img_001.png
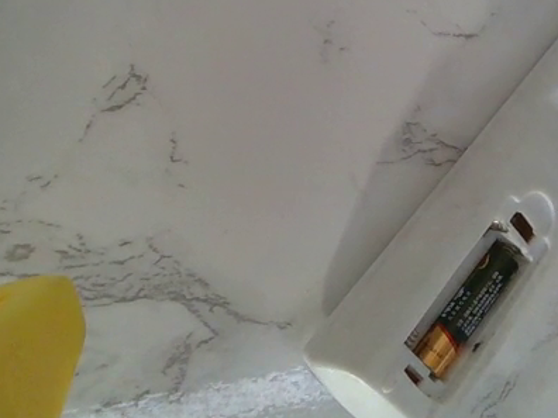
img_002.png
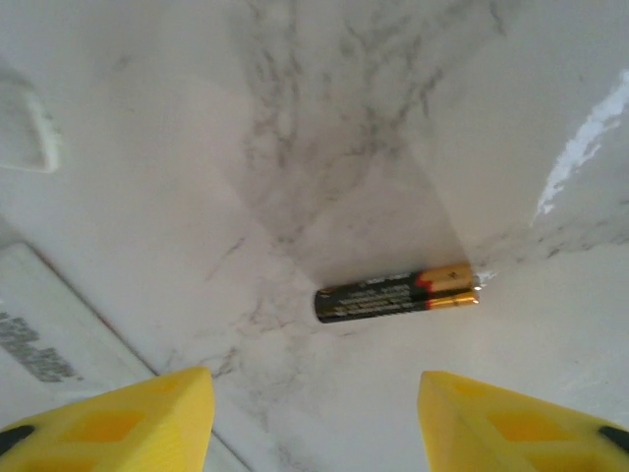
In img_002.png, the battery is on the right.
